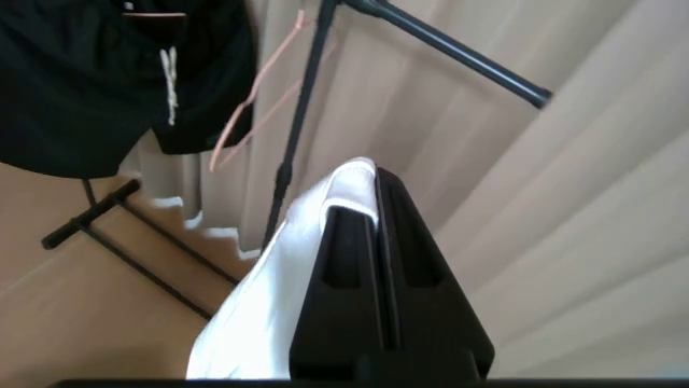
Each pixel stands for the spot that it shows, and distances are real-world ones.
direct distance the spot at column 434, row 127–the spot at column 71, row 316 = 1262 mm
which nearer the spot at column 441, row 229 vs the spot at column 410, row 69 = The spot at column 410, row 69
depth to the spot at column 73, row 314 = 1118 mm
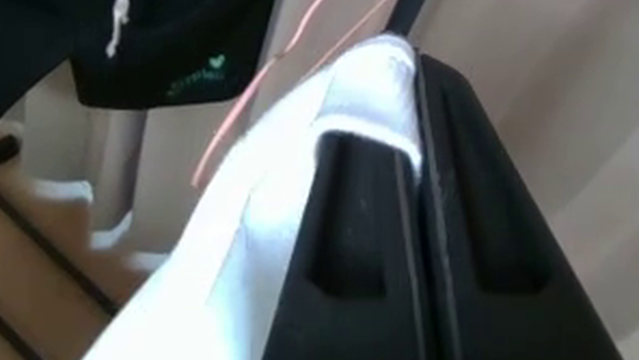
direct distance the spot at column 182, row 180–the spot at column 104, row 61 = 471 mm
which nearer the spot at column 3, row 311 vs the spot at column 104, row 61 = The spot at column 104, row 61
depth to the spot at column 141, row 35 = 846 mm
